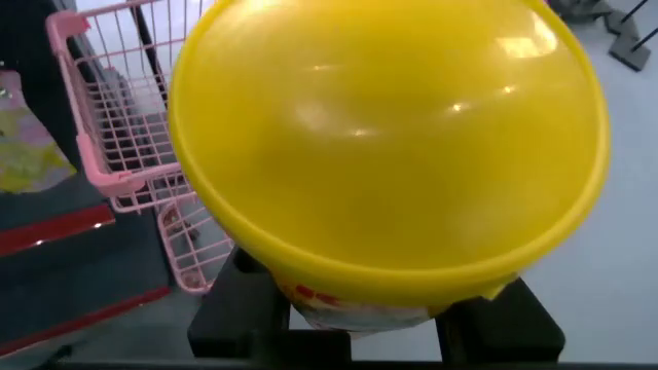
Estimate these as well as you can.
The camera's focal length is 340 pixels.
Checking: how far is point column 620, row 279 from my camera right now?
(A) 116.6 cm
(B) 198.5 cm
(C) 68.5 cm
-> A
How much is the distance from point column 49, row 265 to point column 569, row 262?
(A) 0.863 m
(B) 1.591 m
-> B
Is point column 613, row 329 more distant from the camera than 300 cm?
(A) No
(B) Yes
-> A
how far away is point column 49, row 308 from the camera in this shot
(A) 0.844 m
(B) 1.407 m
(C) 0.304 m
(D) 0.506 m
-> A
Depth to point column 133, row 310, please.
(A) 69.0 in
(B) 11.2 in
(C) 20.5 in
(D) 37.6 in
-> D
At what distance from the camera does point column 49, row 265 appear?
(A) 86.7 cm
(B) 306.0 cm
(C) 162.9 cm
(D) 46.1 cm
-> A
